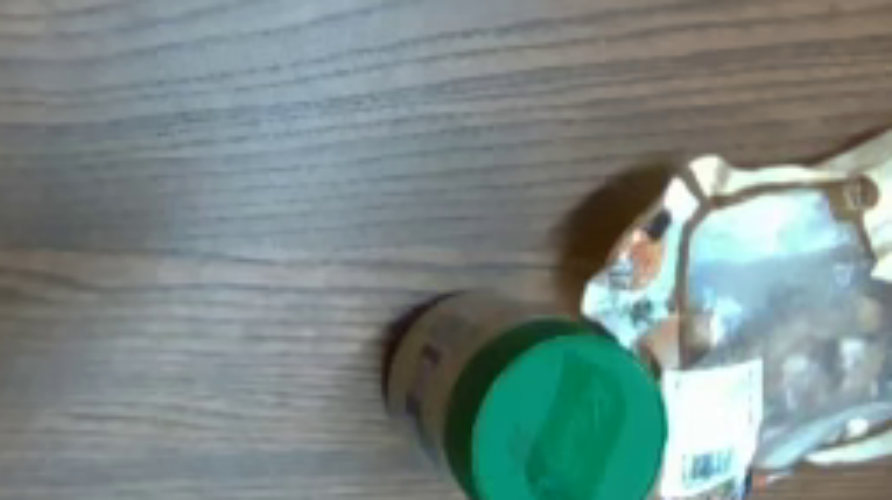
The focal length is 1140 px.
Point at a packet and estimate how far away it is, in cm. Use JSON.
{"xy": [820, 295], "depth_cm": 42.9}
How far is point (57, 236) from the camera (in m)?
0.372
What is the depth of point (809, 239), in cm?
42.7
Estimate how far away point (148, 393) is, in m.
0.385
